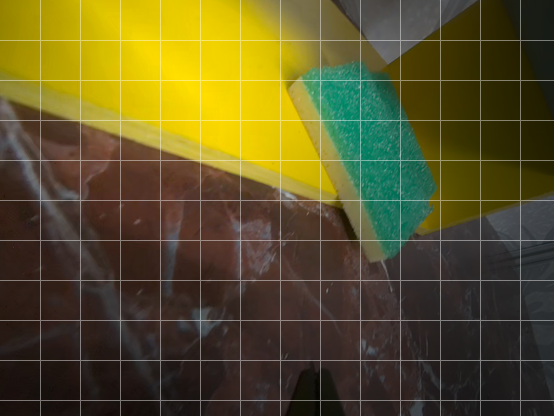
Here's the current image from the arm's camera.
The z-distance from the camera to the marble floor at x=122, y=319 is 0.10 m.
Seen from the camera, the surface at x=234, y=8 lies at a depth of 0.18 m.
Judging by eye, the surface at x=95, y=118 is 0.11 m from the camera.
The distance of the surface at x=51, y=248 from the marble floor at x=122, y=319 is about 0.03 m.
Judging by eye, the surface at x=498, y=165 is 0.25 m from the camera.
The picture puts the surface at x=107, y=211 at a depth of 0.11 m.
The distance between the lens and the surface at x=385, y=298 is 0.21 m.
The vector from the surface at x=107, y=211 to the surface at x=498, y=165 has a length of 0.29 m.
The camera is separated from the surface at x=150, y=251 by 0.12 m.
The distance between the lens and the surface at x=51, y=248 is 0.10 m.
